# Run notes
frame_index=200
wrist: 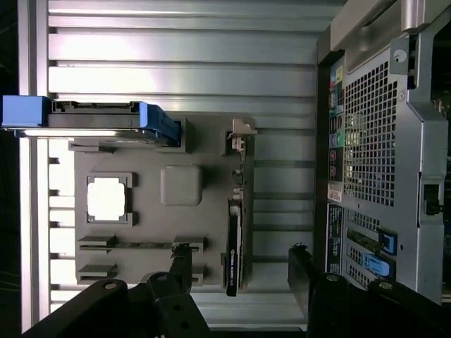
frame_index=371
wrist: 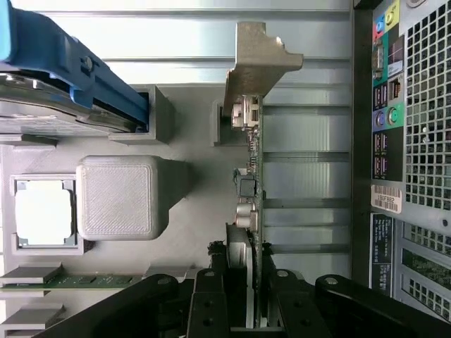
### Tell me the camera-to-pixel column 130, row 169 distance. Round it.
9 cm

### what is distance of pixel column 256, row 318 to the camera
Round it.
12 cm

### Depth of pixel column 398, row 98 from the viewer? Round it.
18 cm

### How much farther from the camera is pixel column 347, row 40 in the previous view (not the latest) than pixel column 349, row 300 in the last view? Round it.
17 cm

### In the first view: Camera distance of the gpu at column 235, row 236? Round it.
26 cm

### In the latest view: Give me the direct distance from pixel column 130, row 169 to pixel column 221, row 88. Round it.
16 cm

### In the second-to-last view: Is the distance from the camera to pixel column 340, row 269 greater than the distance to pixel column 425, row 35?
yes

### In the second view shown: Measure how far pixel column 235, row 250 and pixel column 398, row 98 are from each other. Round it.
15 cm

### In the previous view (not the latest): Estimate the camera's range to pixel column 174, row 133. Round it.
28 cm

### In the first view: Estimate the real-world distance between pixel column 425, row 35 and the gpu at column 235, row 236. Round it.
21 cm

